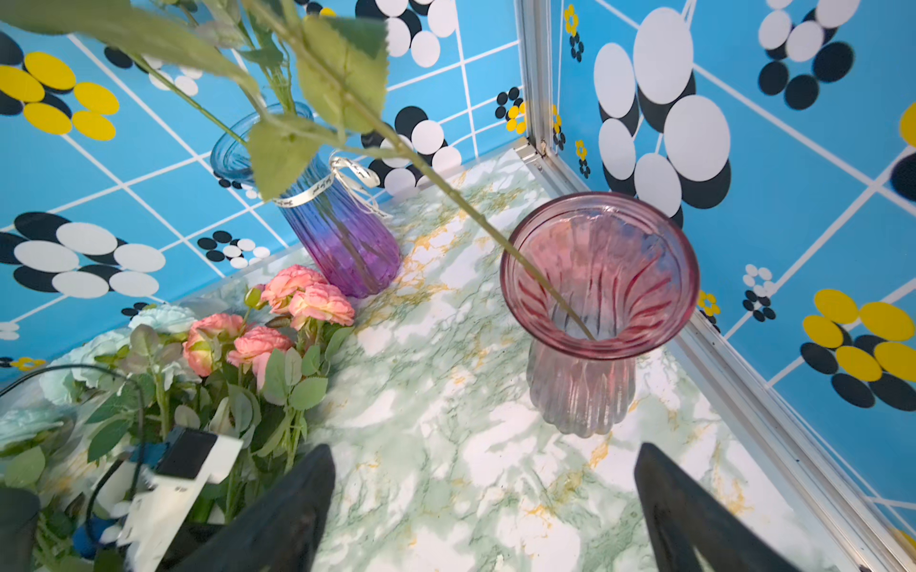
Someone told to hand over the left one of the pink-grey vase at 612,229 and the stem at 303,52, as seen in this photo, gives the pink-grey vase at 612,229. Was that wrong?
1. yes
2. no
1
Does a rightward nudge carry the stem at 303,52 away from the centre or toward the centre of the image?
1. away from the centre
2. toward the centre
2
